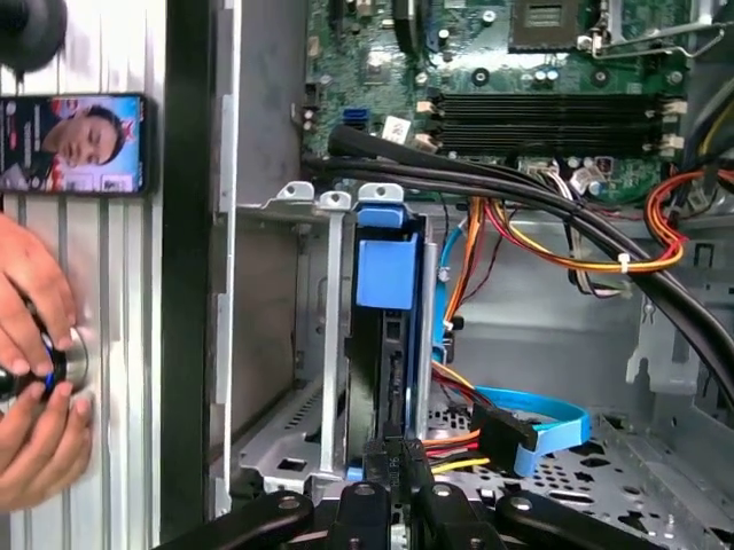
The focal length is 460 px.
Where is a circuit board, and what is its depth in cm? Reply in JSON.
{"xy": [358, 65], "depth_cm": 31.1}
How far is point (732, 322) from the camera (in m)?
0.29
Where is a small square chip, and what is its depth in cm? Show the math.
Location: (544, 25)
Endpoints: (510, 26), (578, 26)
Span in the image = 578 - 510 = 68 px
Physical span ≈ 4.2 cm
Depth = focal length × physical span / span in the image = 460 × 4.2 / 68 = 28.4 cm
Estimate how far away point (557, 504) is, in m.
0.10
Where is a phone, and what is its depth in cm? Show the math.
Location: (83, 143)
Endpoints: (77, 95), (77, 195)
Span in the image = 195 - 95 = 100 px
Physical span ≈ 7.8 cm
Depth = focal length × physical span / span in the image = 460 × 7.8 / 100 = 35.9 cm
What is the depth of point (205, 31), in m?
0.17
